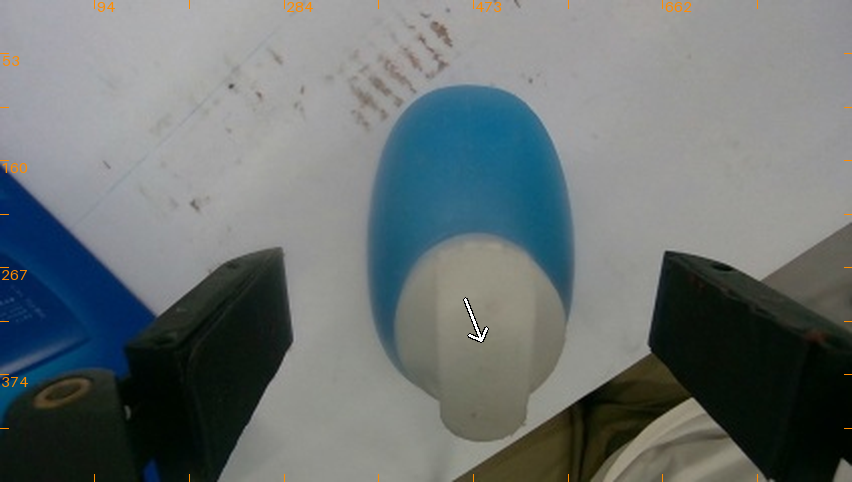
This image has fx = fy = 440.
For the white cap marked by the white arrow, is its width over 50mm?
Nope.
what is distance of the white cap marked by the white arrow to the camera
73mm.
